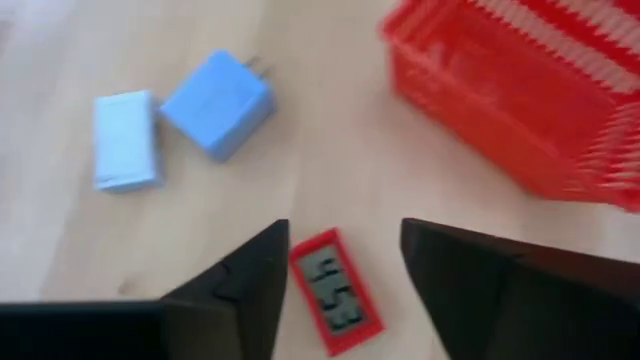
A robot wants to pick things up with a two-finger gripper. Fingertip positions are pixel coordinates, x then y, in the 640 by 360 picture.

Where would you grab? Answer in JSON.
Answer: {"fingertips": [[133, 204], [137, 89]]}

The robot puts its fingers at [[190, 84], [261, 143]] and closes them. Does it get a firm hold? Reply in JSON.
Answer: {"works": true}

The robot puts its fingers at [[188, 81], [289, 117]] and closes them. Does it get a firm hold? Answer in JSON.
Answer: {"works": true}

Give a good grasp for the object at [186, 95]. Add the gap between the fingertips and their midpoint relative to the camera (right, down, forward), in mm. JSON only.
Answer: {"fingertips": [[183, 76], [255, 166]], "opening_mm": 84, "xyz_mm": [-66, -39, 214]}

